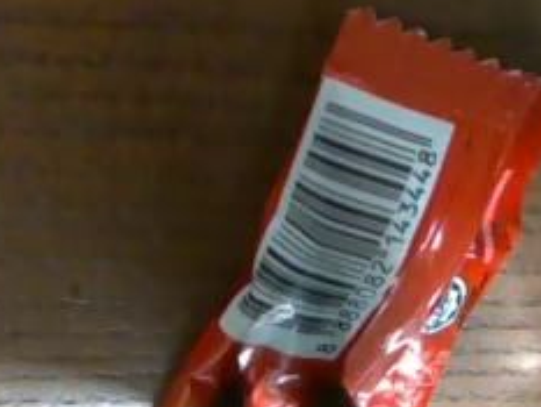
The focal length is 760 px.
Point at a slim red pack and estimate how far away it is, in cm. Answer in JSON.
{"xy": [433, 124], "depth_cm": 7.8}
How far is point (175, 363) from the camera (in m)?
0.10
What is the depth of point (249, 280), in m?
0.09
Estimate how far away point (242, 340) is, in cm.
8.6
